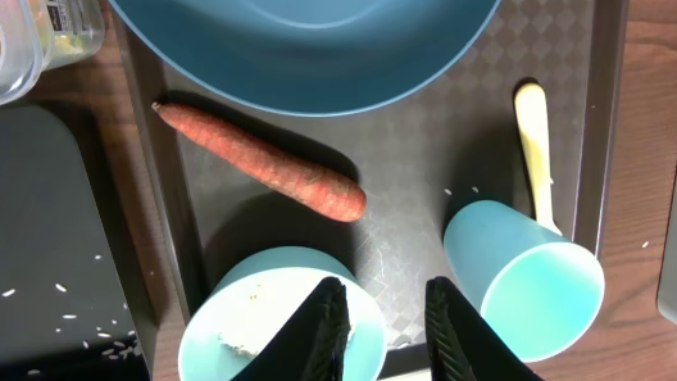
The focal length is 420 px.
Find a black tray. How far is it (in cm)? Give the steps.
Position in the image: (427, 150)
Edge pixels: (163, 222), (613, 109)
Apparent span = √((613 − 163)² + (222 − 109)²) = 464 px
Real span ≈ 31.0 cm
Distance from the camera = focal length × real span / apparent span = 420 × 31.0 / 464 = 28.1 cm
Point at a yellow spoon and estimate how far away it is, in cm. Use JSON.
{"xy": [530, 98], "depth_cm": 27.7}
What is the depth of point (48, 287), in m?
0.247
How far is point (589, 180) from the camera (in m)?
0.312
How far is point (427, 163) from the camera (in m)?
0.280
